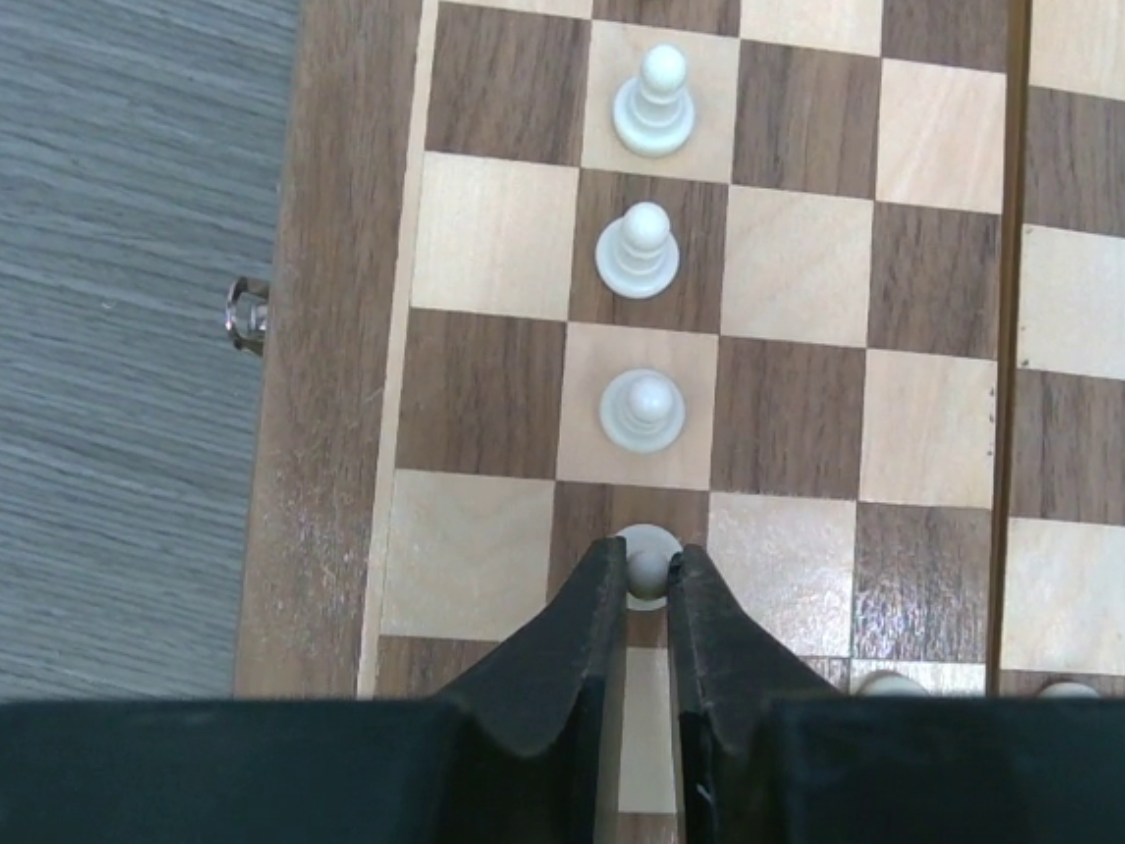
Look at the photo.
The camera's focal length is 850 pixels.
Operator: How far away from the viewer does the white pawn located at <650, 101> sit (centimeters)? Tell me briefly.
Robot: Looking through the camera, the white pawn located at <650, 101> is about 15.7 cm away.
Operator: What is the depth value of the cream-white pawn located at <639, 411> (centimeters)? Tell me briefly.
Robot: The cream-white pawn located at <639, 411> lies at roughly 15.5 cm from the camera.
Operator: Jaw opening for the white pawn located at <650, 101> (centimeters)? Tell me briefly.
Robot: Measured across, the white pawn located at <650, 101> comes to 1.5 cm.
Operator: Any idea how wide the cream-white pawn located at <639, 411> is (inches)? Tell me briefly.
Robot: The estimated width of the cream-white pawn located at <639, 411> is 0.6 in.
